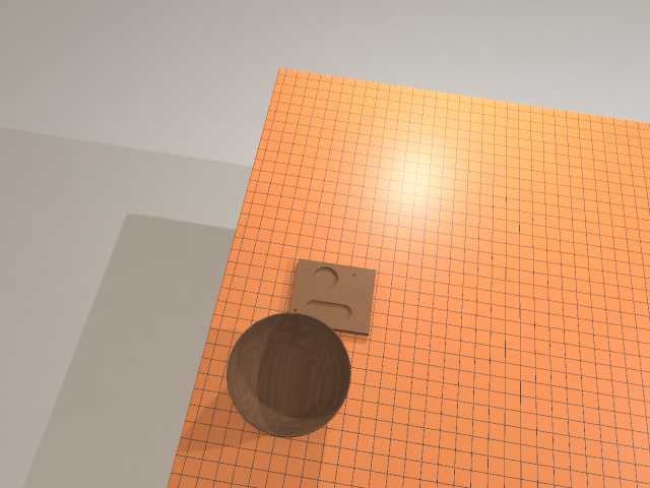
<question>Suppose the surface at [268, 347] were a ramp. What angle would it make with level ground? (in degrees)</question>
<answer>Roughly 48°</answer>
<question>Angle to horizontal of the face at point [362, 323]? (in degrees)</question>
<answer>Roughly 0°</answer>
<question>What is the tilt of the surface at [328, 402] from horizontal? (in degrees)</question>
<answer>Roughly 51°</answer>
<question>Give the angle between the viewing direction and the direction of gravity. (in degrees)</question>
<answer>Roughly 28°</answer>
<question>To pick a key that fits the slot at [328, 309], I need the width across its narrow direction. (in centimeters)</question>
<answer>Roughly 2.9cm</answer>
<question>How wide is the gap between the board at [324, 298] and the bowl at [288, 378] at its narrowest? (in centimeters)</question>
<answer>Roughly 3.0cm</answer>
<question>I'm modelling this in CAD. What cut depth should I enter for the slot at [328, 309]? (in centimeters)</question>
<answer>Roughly 0.5cm</answer>
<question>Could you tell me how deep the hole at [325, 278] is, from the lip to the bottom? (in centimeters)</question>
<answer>Roughly 0.5cm</answer>
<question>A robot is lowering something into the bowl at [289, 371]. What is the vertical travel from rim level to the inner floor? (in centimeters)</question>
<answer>Roughly 8.3cm</answer>
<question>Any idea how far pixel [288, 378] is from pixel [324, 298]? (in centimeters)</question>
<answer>Roughly 15.5cm</answer>
